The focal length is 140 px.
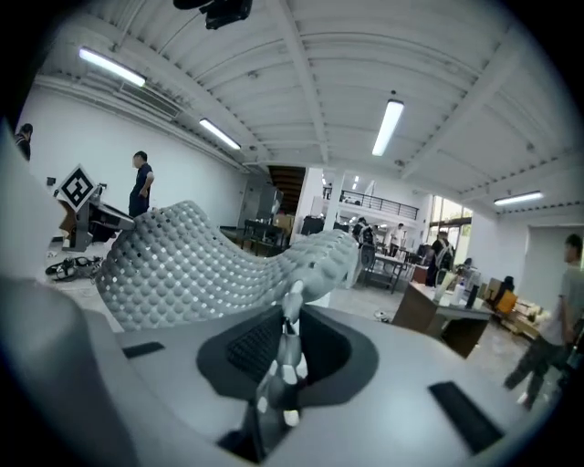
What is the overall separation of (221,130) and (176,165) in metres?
1.766

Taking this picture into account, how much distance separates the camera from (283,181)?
13.807 feet

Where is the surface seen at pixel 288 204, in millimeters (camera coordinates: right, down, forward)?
(-133, -905, 4328)

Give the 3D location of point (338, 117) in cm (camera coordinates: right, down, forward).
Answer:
(80.7, -207.8, 197.6)

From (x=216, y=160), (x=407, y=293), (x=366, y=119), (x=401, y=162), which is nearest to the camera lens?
(x=407, y=293)

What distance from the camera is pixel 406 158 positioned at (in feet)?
7.509

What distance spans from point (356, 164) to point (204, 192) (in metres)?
4.231

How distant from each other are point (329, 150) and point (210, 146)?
3.064m

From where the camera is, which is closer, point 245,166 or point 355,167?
point 355,167

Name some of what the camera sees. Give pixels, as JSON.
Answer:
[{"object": "mat", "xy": [197, 260]}]

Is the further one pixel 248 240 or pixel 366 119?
pixel 248 240

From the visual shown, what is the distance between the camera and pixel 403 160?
7.809 feet

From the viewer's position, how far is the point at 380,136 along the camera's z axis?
4.975 feet

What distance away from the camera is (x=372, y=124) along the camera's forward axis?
1.947 m

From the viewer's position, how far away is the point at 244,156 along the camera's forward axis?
3633 millimetres

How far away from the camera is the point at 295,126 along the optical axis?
2415mm

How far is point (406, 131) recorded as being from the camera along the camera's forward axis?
1670 millimetres

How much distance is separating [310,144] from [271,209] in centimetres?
203.6
